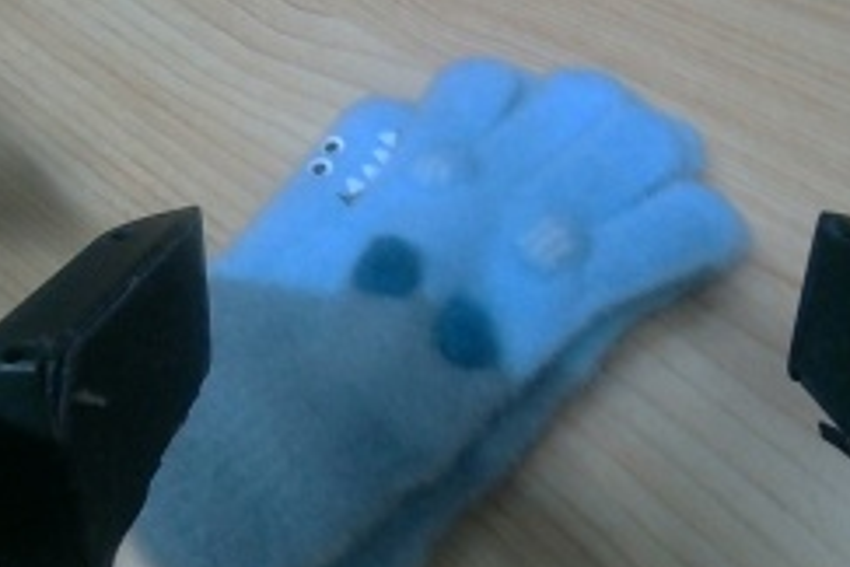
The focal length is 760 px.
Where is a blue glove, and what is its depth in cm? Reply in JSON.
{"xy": [456, 327], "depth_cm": 14.6}
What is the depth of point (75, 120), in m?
0.209
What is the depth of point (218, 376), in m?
0.131
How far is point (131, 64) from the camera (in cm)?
21.7
